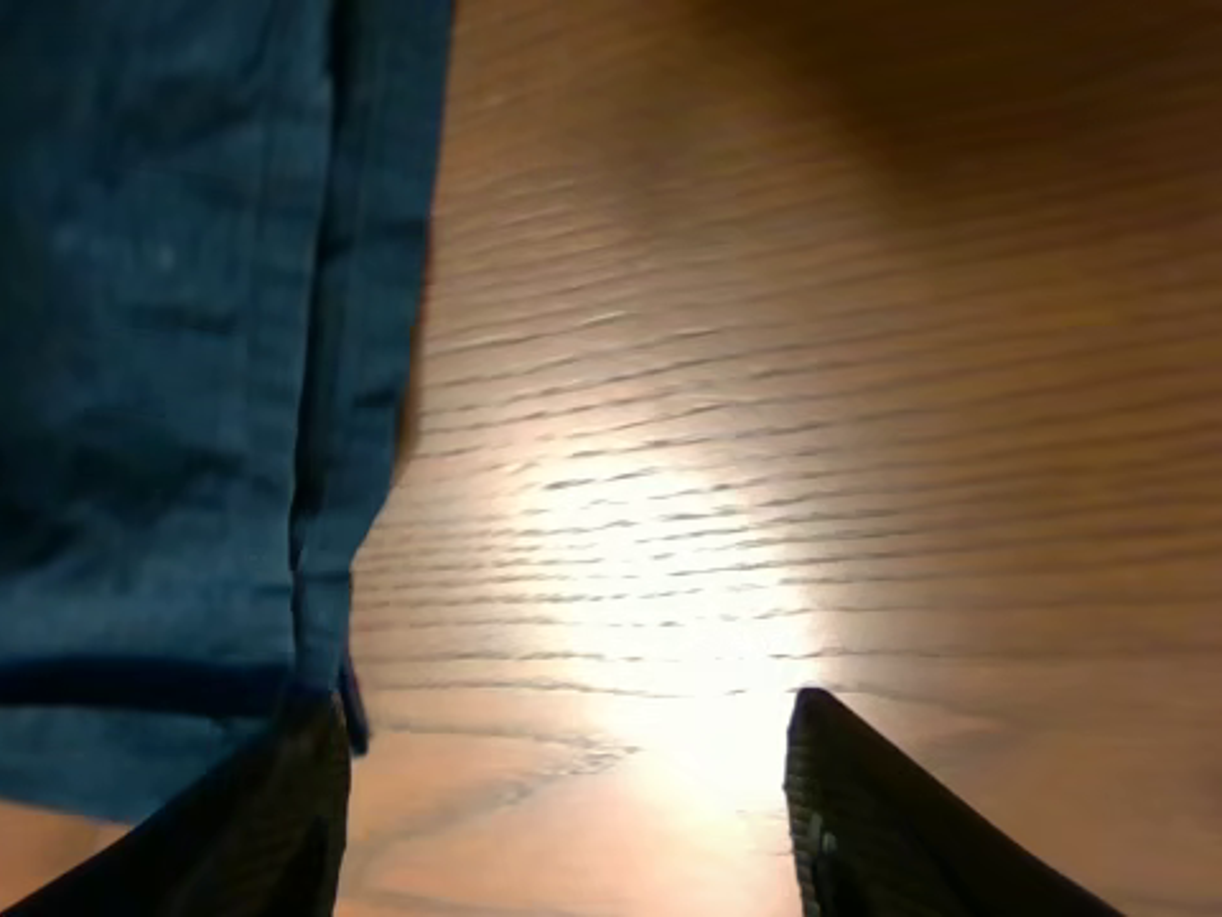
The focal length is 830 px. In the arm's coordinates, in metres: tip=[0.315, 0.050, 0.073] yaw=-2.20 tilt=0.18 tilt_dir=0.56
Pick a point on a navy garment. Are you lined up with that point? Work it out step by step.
Navy garment: at (95, 207)
Going straight down, the gripper lands at: (637, 477)
Error right in the picture ≈ -0.117 m
Error up in the picture ≈ 0.054 m
Picture right, in the arm's axes = (cos(yaw), sin(yaw)) = (cos(-2.20), sin(-2.20)) = (-0.589, -0.808)
Picture up, in the arm's axes = (-sin(yaw), cos(yaw)) = (0.808, -0.589)
Move = error right * picture right + error up * picture up = -0.117 * (-0.589, -0.808) + 0.054 * (0.808, -0.589) = (0.113, 0.063) m
Goal = tip + move = (0.315, 0.050) + (0.113, 0.063) = (0.428, 0.113) m
Distance to move = sqrt(0.113^2 + 0.063^2) = 0.129 m
Lined up (within 0.02 m)? 0.129 >= 0.02, so no
